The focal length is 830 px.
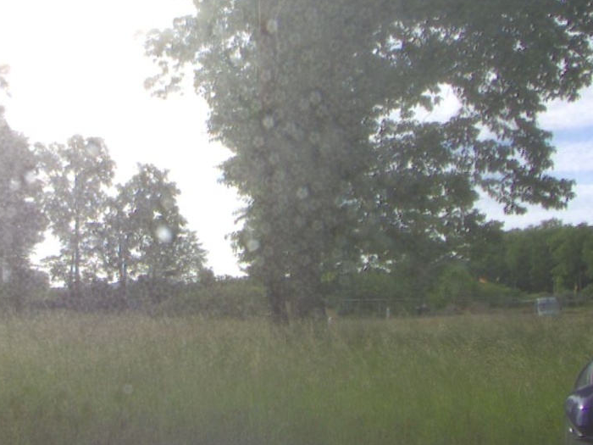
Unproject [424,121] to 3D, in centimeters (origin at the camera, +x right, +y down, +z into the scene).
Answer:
(408, -318, 3022)

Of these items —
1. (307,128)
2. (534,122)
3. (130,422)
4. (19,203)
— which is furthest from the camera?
(19,203)

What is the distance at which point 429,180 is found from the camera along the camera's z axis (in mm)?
26746

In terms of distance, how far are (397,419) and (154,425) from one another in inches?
80.2

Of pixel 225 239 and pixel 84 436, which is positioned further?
pixel 225 239

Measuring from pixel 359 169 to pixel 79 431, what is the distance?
20.4 m

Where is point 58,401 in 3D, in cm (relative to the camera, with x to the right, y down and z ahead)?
(-213, 155, 722)

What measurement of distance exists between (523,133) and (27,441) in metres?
22.0

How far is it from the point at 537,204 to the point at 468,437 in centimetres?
2332

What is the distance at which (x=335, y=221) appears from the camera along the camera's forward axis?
73.6 ft

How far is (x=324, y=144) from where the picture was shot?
2201 centimetres

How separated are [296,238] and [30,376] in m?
14.2

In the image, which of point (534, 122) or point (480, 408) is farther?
point (534, 122)

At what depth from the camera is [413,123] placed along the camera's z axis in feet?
105

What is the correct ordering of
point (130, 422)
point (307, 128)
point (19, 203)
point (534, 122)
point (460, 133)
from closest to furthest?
point (130, 422) → point (307, 128) → point (534, 122) → point (460, 133) → point (19, 203)

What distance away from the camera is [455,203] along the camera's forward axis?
107 feet

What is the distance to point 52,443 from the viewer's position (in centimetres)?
712

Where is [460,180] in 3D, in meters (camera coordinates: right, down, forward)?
(5.32, -1.31, 30.54)

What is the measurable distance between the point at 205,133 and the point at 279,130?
9458mm

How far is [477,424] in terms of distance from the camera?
6990 millimetres

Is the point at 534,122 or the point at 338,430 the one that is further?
the point at 534,122

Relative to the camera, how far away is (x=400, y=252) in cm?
2662

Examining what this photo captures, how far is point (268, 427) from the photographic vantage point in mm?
6986
